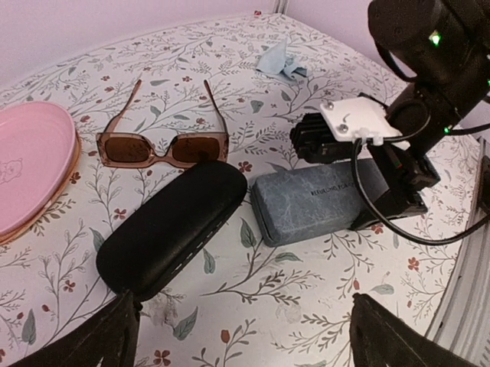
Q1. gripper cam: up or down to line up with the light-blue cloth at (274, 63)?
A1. Up

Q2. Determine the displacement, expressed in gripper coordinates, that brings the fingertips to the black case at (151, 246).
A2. Left by 71 millimeters, then down by 41 millimeters, then forward by 87 millimeters

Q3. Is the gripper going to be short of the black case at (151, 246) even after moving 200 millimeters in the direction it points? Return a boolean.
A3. False

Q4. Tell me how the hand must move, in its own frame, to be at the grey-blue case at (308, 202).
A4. Right by 60 millimeters, then down by 33 millimeters, then forward by 140 millimeters

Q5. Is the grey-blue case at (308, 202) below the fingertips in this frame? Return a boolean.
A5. False

